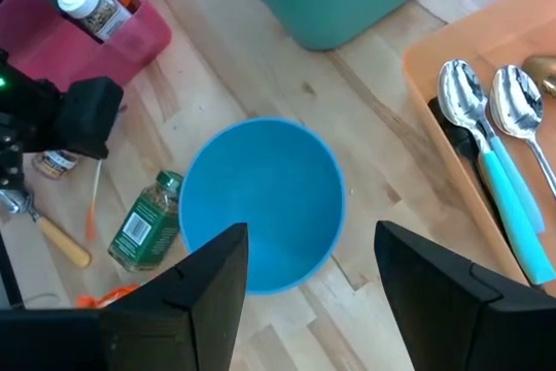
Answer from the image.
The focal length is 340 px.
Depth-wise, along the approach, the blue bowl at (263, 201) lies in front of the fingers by 22.3 centimetres.
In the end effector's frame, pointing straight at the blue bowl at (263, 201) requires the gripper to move down.
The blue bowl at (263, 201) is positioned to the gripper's left.
